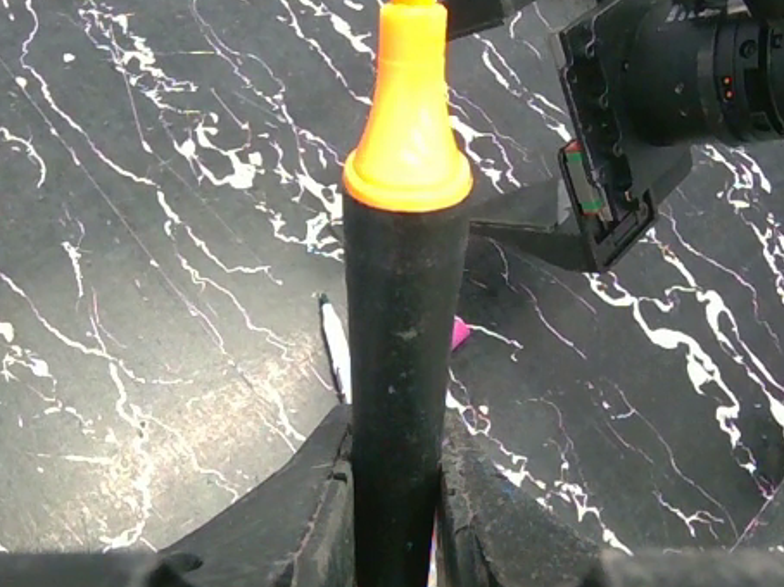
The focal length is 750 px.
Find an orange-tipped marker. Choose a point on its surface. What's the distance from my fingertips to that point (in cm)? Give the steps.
Where the fingertips would meet: pixel (395, 422), depth ≈ 14.9 cm
Orange-tipped marker: pixel (408, 171), depth ≈ 8.5 cm
Forward = object depth − fingertip depth = 8.5 − 14.9 = -6.4 cm
Right of the fingertips ≈ 0.2 cm
Down from the fingertips ≈ -3.6 cm
Distance = √(forward² + right² + down²) = √((-6.4)² + 0.2² + (-3.6)²) = 7.3 cm
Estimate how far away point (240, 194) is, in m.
0.376
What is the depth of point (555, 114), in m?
0.467
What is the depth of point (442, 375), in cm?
10.5
